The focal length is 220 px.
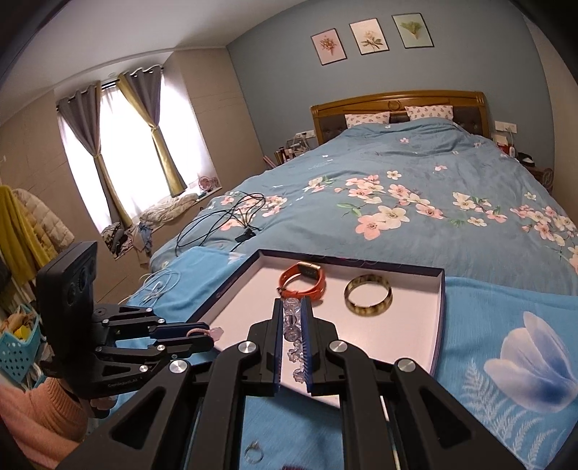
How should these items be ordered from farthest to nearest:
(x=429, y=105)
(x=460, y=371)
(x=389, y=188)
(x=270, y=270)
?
(x=429, y=105) → (x=389, y=188) → (x=270, y=270) → (x=460, y=371)

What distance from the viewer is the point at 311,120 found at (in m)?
2.198

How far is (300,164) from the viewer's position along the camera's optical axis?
1358mm

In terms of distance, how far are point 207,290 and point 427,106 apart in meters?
2.041

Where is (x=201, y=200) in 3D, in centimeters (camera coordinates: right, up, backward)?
(-97.3, 55.2, -225.4)

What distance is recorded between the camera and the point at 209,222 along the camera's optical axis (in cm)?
95.4

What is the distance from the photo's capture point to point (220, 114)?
2223mm

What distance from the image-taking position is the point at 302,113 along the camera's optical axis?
7.175 ft

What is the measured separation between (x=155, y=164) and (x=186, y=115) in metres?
0.672

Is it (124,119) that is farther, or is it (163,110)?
(163,110)

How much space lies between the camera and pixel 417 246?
0.411 meters

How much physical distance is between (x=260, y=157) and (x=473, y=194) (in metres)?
2.724

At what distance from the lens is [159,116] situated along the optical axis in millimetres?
1881

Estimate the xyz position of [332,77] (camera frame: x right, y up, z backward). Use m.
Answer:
(0.433, 1.774, -1.733)

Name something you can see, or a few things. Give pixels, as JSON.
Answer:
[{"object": "small silver ring", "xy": [253, 451]}]

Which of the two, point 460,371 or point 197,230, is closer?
point 460,371

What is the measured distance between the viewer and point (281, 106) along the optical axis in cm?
226.1

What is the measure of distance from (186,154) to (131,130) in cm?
78.8
